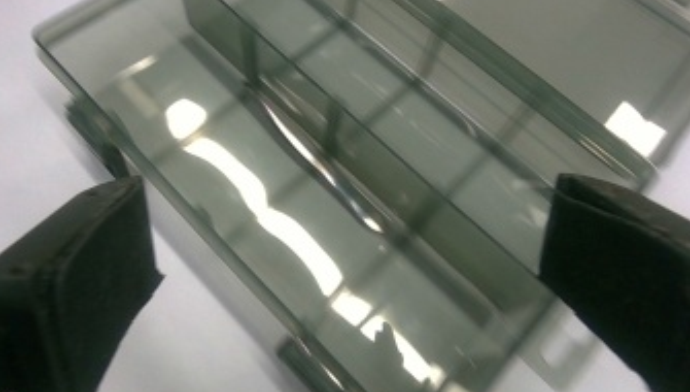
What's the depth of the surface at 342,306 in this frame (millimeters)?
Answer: Approximately 172 mm
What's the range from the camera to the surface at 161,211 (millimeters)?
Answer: Approximately 179 mm
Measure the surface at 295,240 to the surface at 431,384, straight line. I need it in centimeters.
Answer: Approximately 7.5 cm
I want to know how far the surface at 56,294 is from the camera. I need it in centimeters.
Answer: Approximately 5.7 cm
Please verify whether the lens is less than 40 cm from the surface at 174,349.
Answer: Yes
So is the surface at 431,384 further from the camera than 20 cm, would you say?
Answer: No
